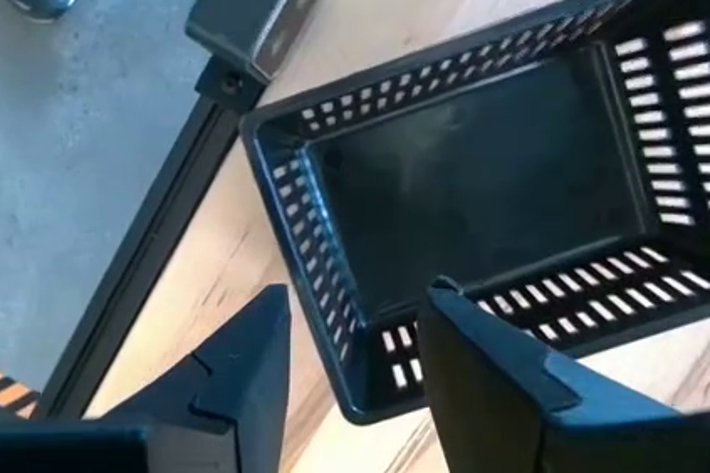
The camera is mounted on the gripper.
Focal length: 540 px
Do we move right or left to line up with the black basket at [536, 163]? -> I'd say right.
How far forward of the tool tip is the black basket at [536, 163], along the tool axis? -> Estimated 4.7 in.
